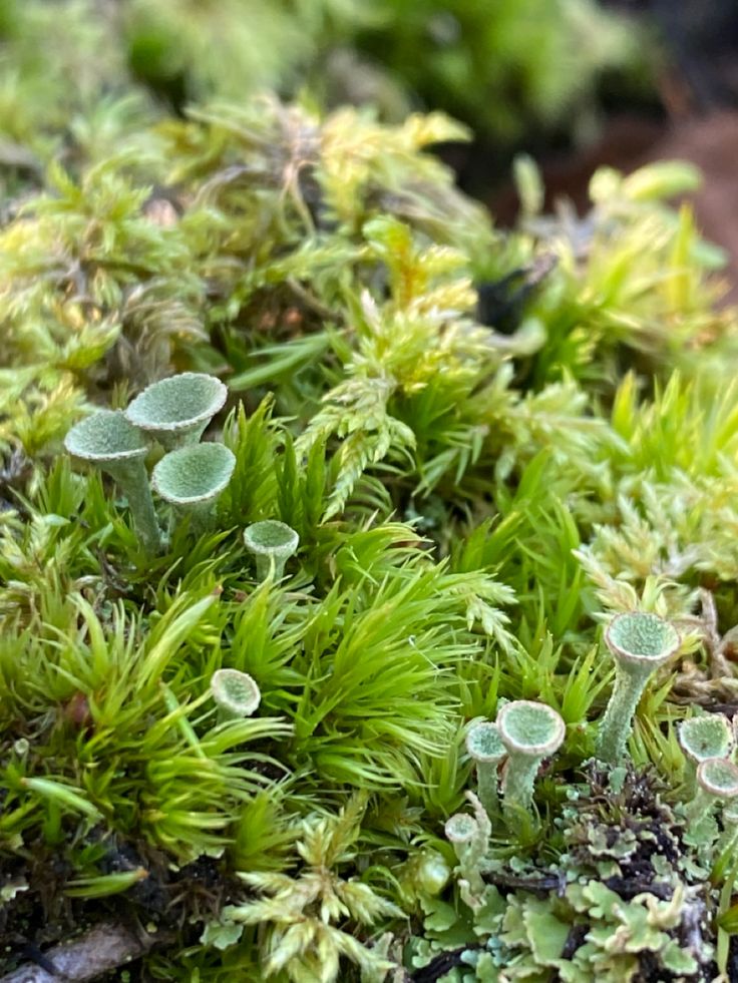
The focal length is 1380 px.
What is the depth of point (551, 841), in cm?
11.0
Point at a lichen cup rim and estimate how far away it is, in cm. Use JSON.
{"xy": [174, 385], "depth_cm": 11.5}
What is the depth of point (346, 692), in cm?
11.1
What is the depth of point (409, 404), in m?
0.133
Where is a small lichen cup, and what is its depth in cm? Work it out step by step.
Pixel: (632, 673)
Endpoints: (606, 762), (648, 613)
Apparent size = sqrt((648 - 606)^2 + (762 - 613)^2) = 155 px
True size ≈ 1.2 cm
Depth = focal length * true size / apparent size = 1380 * 1.2 / 155 = 10.7 cm
